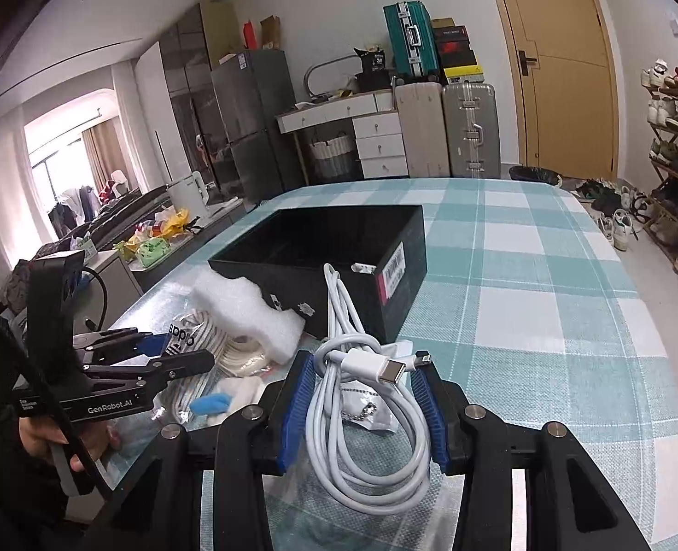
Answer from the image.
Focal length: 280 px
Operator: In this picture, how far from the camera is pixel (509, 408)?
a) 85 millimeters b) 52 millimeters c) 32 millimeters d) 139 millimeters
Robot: d
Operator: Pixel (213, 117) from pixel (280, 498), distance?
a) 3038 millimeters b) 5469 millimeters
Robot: a
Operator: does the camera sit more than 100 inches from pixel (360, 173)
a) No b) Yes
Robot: a
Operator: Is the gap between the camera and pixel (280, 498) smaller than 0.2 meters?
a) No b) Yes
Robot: b
